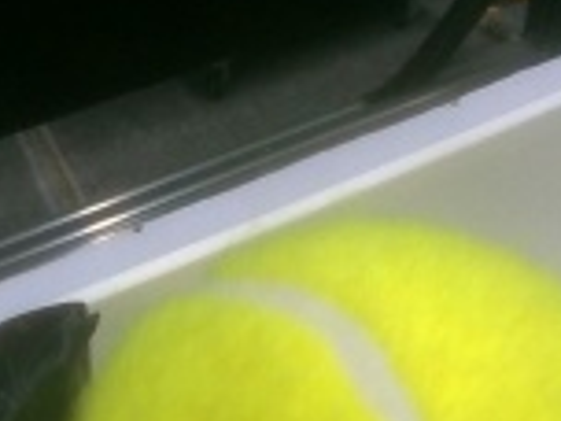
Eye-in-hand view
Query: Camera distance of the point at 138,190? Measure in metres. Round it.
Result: roughly 1.2 meters
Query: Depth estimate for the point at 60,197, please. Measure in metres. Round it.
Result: roughly 1.2 meters
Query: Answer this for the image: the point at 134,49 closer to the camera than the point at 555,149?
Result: no
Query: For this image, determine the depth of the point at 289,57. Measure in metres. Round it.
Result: roughly 1.5 meters
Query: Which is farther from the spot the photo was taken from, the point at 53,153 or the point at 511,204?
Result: the point at 53,153
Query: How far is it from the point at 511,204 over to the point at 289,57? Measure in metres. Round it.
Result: roughly 1.3 meters
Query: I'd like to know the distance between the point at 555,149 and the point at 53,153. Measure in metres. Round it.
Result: roughly 1.2 meters
